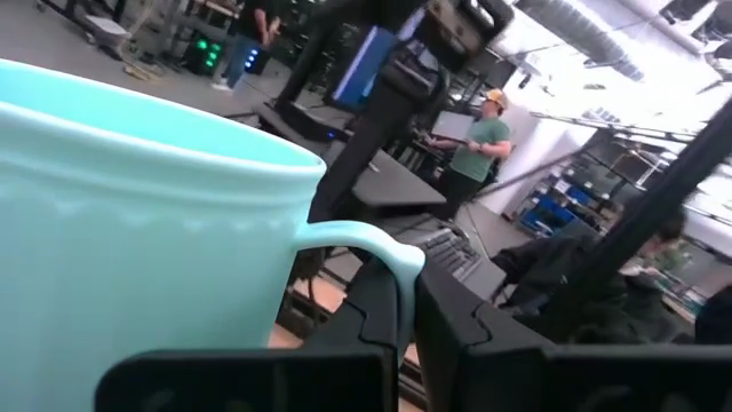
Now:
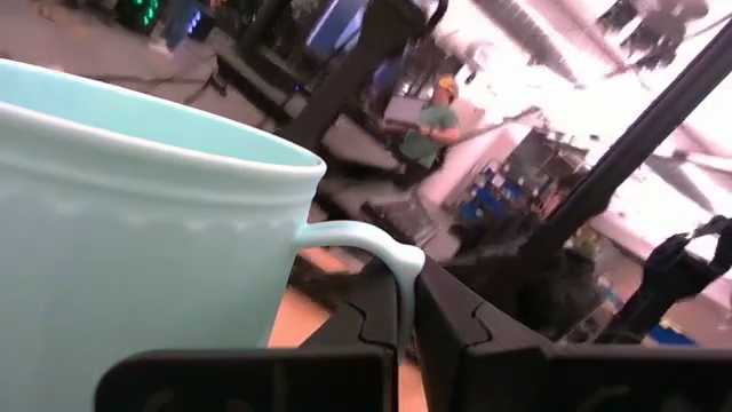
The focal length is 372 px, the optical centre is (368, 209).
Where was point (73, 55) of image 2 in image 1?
hidden
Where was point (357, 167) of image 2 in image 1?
[391, 207]
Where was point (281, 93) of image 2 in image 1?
[318, 142]
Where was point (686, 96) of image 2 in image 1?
[715, 150]
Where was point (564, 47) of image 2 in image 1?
[625, 43]
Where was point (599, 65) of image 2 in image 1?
[669, 57]
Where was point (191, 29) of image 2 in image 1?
[249, 63]
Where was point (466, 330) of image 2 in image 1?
on the gripper
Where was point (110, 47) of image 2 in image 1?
[180, 91]
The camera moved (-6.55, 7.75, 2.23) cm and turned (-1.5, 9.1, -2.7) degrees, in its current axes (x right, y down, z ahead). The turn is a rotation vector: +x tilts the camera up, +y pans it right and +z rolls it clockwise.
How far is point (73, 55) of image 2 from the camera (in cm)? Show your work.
In image 1: hidden, so can't triangulate
Depth ~ 268.5 cm
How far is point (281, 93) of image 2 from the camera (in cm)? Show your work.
In image 1: (318, 142)
Lens distortion: small
Without the rotation = (318, 142) rotated by (1.5, -9.1, 2.7) degrees = (259, 126)
Shift in y = 126 - 93 = 33 px
Pixels from centre = 126 - 209 = -83 px
Depth = (focal length * move down - pixels from centre * move ahead) / shift = (372 * 7.75 - (-83) * 2.23) / 33 = (2883 - (-185.09)) / 33 = 3068.09 / 33 = 93.0 cm
